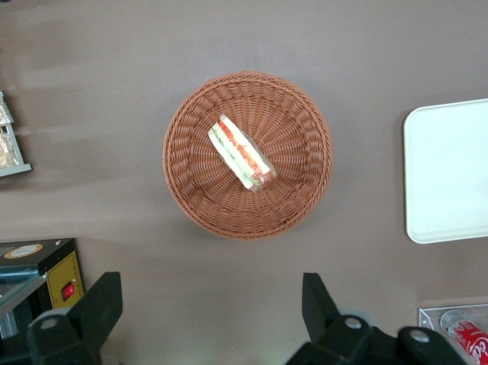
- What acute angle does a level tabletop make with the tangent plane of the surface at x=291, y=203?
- 49°
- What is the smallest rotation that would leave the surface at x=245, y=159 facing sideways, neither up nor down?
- 50°
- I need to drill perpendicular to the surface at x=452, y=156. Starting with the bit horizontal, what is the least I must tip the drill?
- 90°
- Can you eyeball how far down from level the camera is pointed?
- 78°
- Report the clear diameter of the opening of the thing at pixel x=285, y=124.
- 27.5 centimetres
